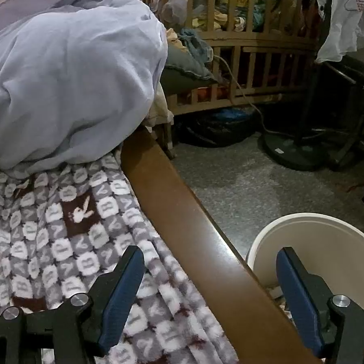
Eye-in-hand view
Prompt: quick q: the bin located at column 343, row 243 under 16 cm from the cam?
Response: Nope.

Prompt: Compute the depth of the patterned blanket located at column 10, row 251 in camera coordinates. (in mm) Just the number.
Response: 253

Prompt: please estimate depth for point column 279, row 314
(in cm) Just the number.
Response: 19.7

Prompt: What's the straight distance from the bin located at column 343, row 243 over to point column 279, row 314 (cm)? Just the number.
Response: 27.5

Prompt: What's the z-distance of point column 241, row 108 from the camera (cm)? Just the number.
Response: 111.0

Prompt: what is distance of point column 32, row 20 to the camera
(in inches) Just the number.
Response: 11.3

